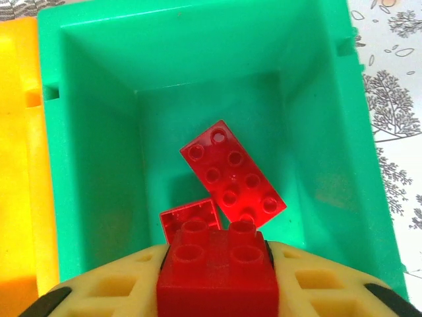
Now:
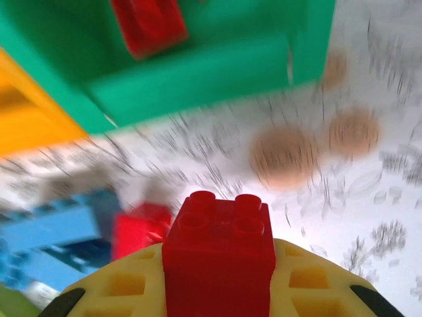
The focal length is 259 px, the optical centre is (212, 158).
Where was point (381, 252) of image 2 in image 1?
out of view
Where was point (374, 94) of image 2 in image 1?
out of view
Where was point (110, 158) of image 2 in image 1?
out of view
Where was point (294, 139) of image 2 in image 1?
out of view
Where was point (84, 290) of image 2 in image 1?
on the gripper
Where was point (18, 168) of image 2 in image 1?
out of view
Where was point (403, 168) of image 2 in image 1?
out of view
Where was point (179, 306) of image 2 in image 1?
on the gripper
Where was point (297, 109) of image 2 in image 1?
out of view
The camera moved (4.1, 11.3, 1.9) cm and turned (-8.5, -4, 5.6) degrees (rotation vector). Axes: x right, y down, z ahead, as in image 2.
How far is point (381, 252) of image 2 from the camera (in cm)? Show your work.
In image 1: out of view, so can't triangulate
Depth by eye ~ 15.0 cm
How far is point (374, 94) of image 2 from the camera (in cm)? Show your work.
In image 1: out of view, so can't triangulate
Depth by eye ~ 14.3 cm
